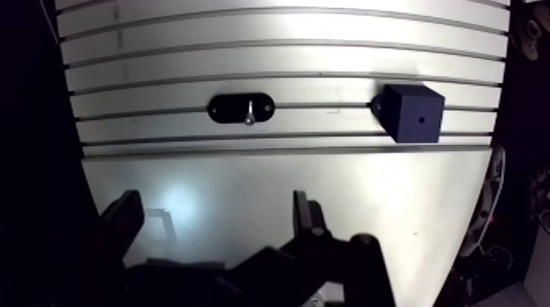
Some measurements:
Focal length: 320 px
[INFO] the point at [226, 187] distance from lens: 543 mm
[INFO] which farther the point at [507, 123] vs the point at [91, 171]: The point at [507, 123]
[INFO] the point at [351, 43] depth (from camera): 448 mm
[INFO] lens-to-point at [483, 87] distance: 467 mm
